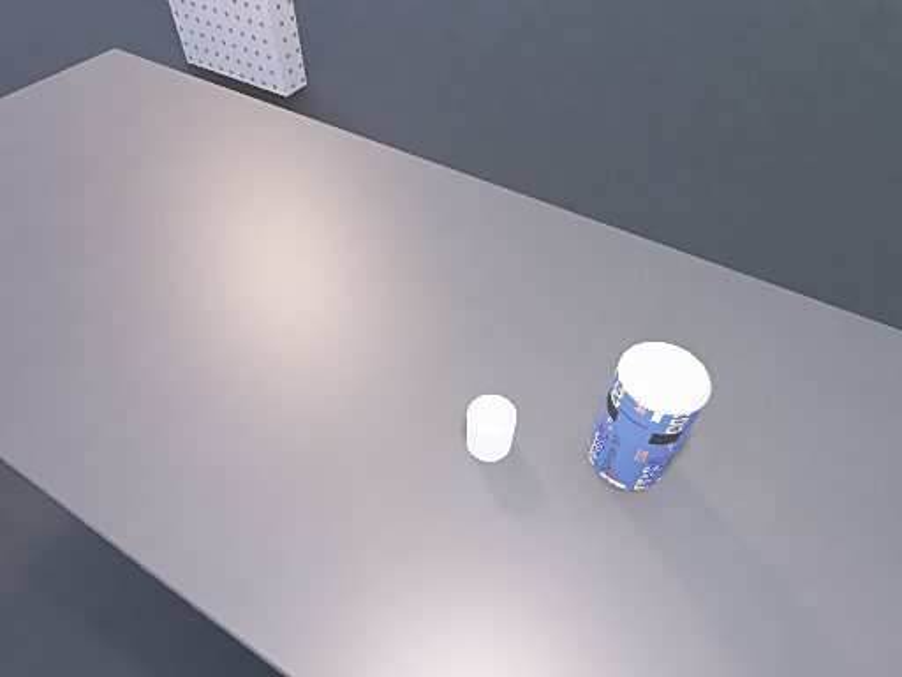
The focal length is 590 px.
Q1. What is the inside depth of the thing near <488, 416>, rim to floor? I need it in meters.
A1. 0.04

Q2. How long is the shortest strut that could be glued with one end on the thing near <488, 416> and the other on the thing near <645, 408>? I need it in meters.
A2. 0.07

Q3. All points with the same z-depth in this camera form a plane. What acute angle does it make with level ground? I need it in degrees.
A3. 41

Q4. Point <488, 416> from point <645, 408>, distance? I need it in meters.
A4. 0.16

